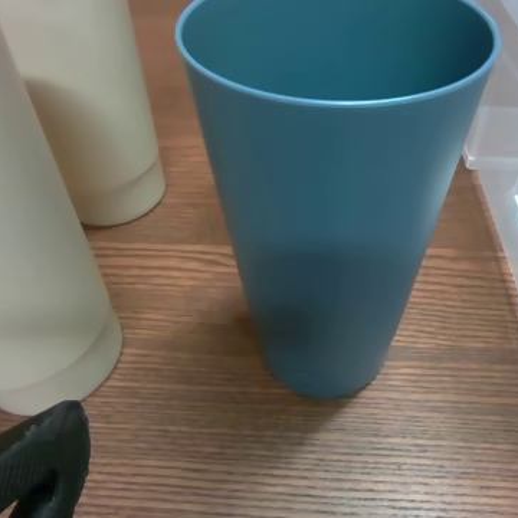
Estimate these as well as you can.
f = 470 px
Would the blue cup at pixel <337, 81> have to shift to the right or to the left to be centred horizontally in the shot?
Left.
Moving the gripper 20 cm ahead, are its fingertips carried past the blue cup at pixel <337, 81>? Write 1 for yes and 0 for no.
1
